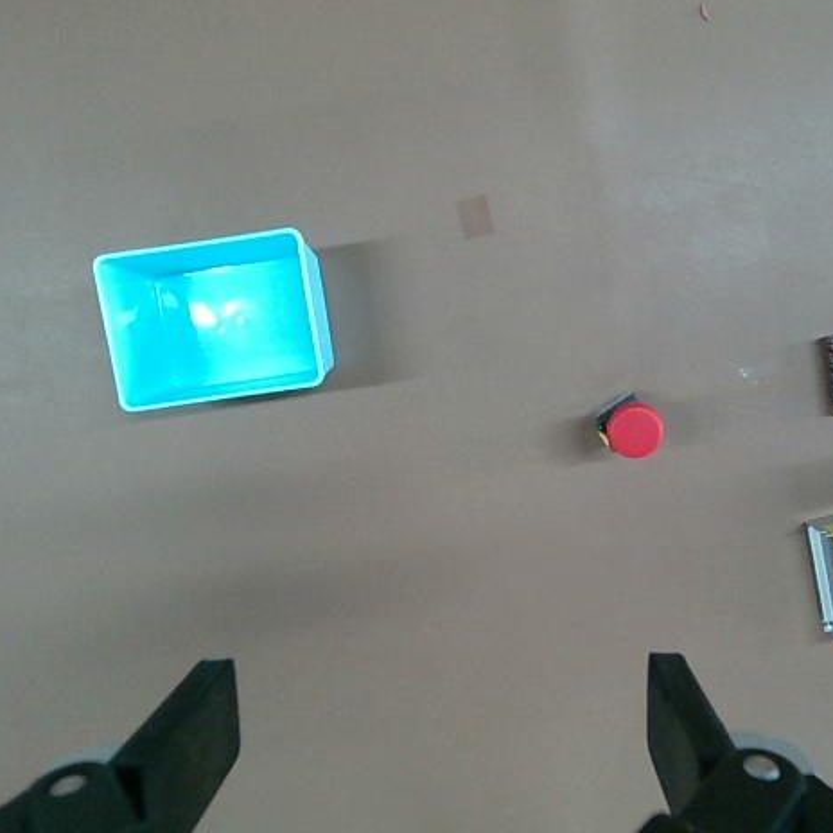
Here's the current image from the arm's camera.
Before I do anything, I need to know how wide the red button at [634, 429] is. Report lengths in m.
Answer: It measures about 0.040 meters.
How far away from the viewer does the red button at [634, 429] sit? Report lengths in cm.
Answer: 48.2 centimeters.
